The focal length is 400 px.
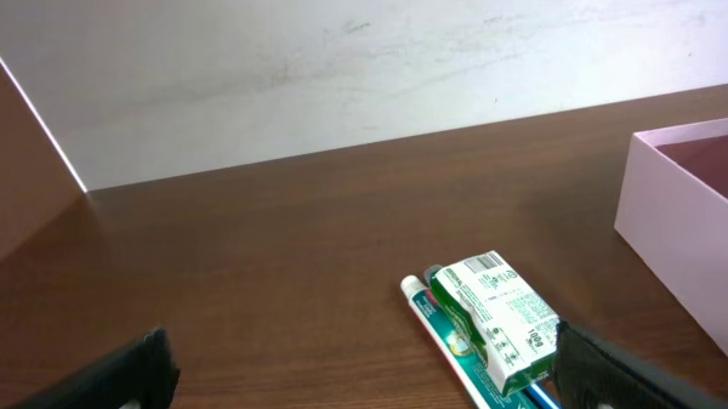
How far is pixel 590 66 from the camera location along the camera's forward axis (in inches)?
21.86

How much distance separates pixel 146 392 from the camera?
3.26 inches

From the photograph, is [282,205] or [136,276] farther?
[282,205]

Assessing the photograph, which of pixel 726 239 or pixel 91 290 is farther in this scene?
pixel 91 290

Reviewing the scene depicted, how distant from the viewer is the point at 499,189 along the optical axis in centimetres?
44.6

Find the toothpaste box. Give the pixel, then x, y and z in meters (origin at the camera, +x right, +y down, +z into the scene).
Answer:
(500,319), at (0.084, 0.071, 0.240)

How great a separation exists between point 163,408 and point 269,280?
303 millimetres

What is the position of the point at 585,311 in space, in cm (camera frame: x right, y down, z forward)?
(16.3, 7.9, 28.6)

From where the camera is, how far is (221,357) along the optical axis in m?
0.32

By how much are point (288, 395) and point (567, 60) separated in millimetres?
554

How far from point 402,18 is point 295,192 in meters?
0.28

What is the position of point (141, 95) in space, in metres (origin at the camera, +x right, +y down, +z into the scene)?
(-0.338, -0.166, 0.598)

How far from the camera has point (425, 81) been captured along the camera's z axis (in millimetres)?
576

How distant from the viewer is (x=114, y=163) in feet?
2.17

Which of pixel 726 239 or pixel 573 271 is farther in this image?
pixel 573 271

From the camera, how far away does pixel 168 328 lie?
35.9 centimetres

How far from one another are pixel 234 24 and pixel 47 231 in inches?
16.26

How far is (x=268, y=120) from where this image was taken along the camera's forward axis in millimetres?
614
